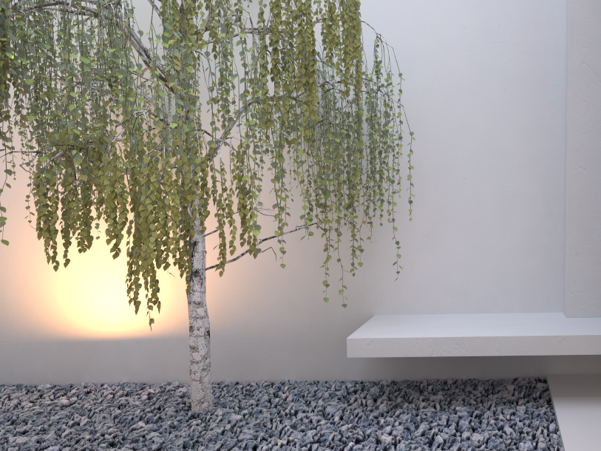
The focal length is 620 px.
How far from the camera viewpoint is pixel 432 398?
3.34 metres

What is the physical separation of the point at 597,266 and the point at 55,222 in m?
2.61

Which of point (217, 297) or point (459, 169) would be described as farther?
point (217, 297)

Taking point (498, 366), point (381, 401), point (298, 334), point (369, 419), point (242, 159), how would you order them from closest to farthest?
point (242, 159) → point (369, 419) → point (381, 401) → point (498, 366) → point (298, 334)

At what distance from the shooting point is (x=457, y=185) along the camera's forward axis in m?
3.68

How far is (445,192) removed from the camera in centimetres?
370

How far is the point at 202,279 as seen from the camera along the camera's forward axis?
3.60 metres

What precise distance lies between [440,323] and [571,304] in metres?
0.77

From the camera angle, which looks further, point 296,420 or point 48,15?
point 48,15

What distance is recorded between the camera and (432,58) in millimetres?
3711

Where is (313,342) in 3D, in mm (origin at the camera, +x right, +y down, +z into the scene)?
(81, 730, 3984)

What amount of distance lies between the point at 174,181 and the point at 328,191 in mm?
795

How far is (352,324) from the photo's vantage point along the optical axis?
12.8ft

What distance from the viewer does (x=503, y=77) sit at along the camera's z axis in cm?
358

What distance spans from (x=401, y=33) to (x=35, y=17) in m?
1.83

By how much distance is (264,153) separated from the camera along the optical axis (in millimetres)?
3793

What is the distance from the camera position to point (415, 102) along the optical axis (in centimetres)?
375

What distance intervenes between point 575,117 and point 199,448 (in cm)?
253

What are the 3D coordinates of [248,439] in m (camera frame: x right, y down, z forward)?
(-0.23, 1.01, 3.04)

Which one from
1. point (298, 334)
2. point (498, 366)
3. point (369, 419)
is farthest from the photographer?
point (298, 334)

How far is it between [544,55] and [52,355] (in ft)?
11.7

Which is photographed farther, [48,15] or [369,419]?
[48,15]

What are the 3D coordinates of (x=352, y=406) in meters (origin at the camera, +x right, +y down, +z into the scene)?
(0.28, 0.98, 3.40)
